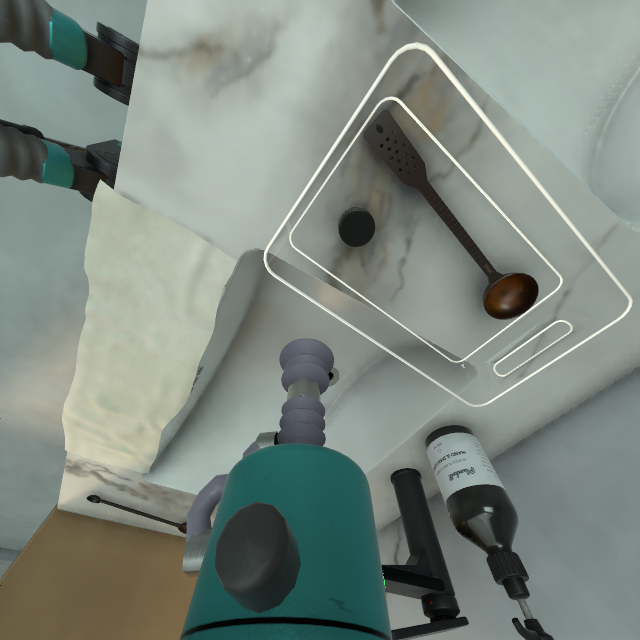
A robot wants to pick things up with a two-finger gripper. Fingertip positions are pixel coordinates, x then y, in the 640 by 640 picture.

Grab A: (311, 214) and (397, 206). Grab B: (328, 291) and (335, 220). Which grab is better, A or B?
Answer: A

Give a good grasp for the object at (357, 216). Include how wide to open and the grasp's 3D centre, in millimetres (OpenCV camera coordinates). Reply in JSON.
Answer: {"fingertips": [[328, 239], [382, 207]], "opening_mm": 54, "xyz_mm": [31, -86, 243]}

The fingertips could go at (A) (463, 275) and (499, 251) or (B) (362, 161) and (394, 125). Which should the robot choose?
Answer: A

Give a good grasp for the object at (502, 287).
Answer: [[435, 239], [466, 210]]

